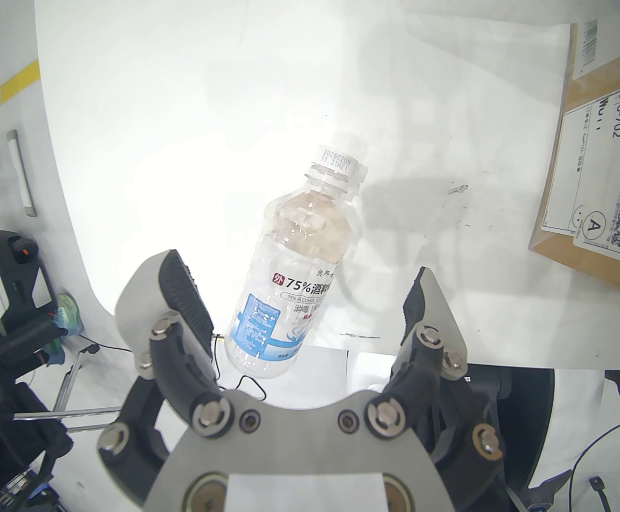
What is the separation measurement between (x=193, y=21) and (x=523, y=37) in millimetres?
244

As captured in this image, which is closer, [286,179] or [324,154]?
[324,154]

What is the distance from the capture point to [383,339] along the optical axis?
8.38 inches

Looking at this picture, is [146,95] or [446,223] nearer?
[446,223]

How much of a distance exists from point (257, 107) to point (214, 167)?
0.208 ft

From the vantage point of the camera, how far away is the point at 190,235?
0.24m

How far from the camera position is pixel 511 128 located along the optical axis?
0.14 meters

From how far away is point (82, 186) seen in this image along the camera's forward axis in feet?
0.85

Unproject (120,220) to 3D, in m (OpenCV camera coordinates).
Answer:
(-0.208, -0.043, 0.258)

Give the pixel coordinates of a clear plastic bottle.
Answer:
(295, 272)

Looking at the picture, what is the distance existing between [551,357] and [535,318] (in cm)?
4.3

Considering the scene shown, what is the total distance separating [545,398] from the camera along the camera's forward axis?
0.42 m

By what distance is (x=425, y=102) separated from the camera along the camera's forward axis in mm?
153

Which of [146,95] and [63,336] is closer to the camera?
[146,95]

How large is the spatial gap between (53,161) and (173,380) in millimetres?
1669

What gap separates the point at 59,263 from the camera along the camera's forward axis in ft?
4.07

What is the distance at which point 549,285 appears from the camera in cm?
16.4

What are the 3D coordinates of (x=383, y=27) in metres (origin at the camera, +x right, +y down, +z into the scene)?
(0.055, -0.156, 0.146)
